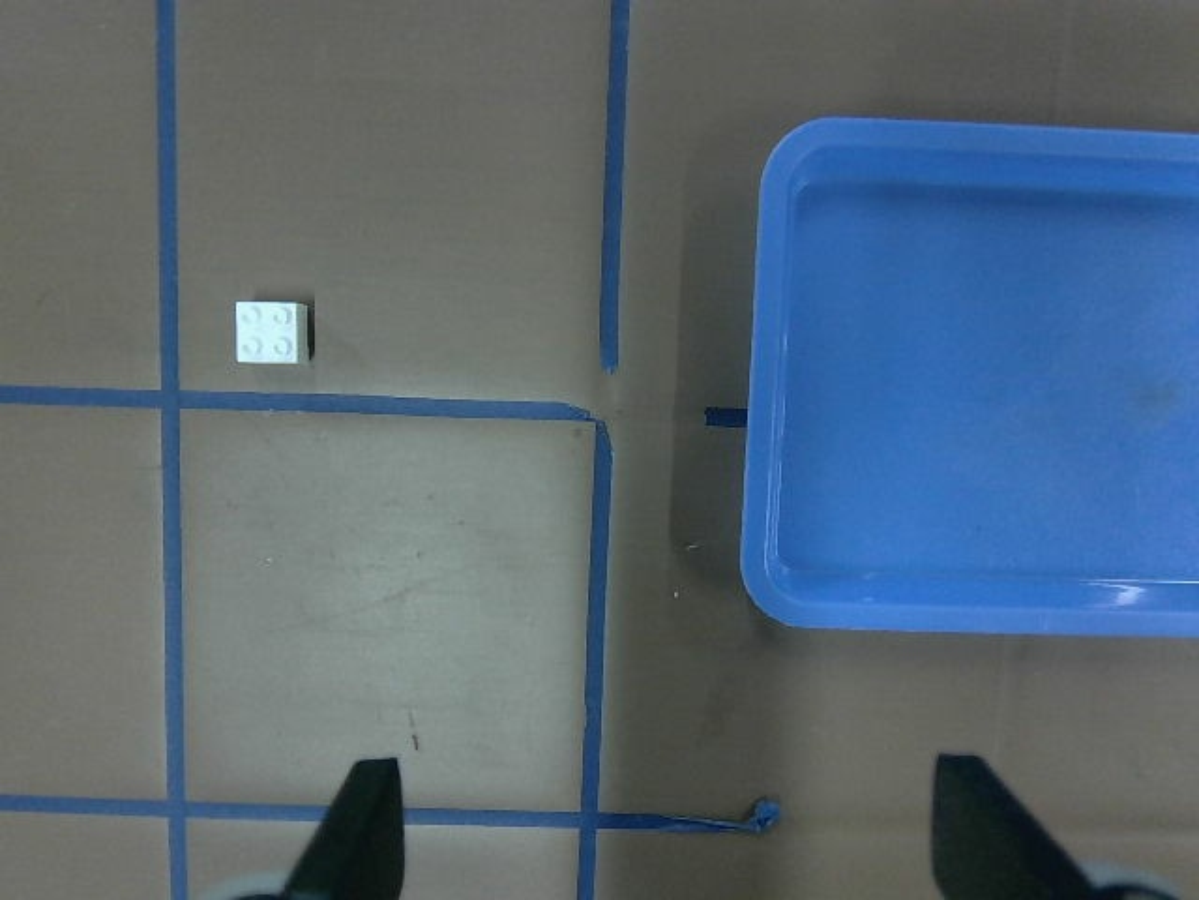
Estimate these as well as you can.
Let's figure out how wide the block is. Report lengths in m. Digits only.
0.036
